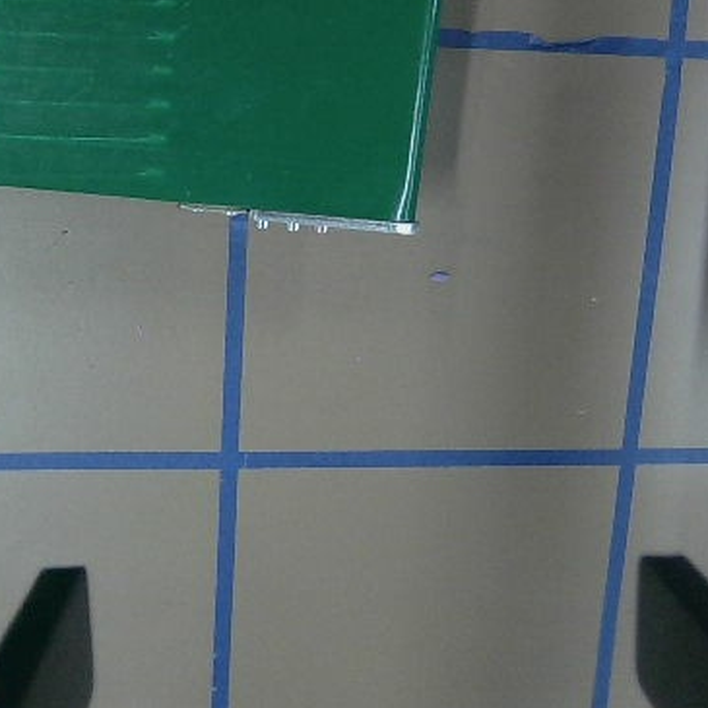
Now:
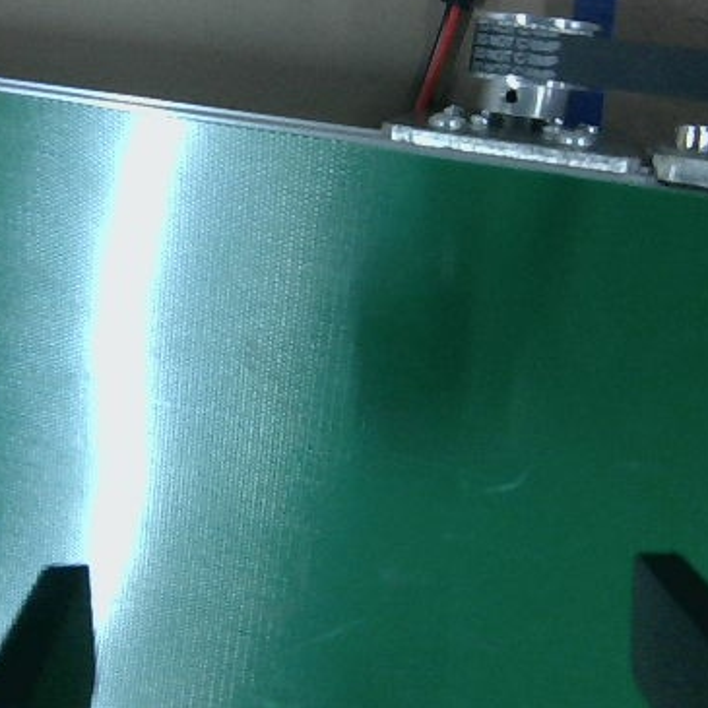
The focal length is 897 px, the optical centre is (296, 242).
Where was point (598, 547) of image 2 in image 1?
[274, 45]
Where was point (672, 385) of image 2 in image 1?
out of view
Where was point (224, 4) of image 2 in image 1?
out of view
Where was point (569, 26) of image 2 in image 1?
out of view
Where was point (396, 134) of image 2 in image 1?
out of view
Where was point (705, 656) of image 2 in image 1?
on the gripper
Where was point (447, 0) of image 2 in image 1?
out of view
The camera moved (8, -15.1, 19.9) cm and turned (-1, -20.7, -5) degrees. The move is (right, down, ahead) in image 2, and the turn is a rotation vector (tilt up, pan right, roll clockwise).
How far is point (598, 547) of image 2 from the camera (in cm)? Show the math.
In image 1: (274, 45)
Lens distortion: small
With the camera's turn undone = (274, 45) rotated by (1, 20.7, 5) degrees = (630, 29)
Disparity in y = 29 - 547 = -518 px
Pixels from centre = 29 - 242 = -213 px
Depth = (focal length * move down - pixels from centre * move ahead) / disparity = (897 * (-15.1) - (-213) * 19.9) / (-518) = (-13544.7 - (-4238.7)) / (-518) = -9306 / (-518) = 18.0 cm
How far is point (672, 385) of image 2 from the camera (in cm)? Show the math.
In image 1: out of view, so can't triangulate
Depth by eye ~ 17.1 cm
